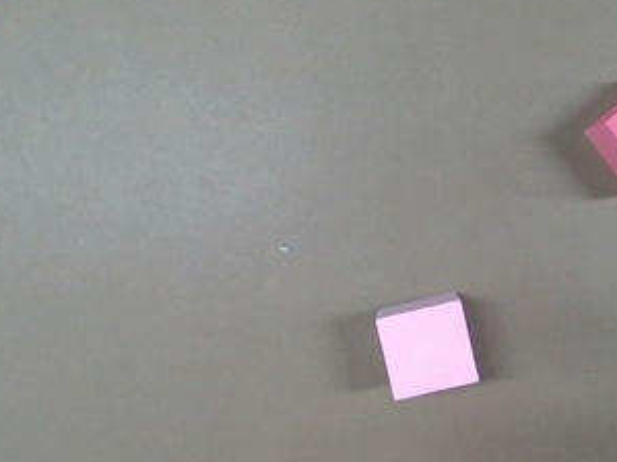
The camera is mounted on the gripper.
To grasp the light pink block at 421,333, the gripper must open about 0.060 meters.
The camera is separated from the light pink block at 421,333 by 0.556 meters.
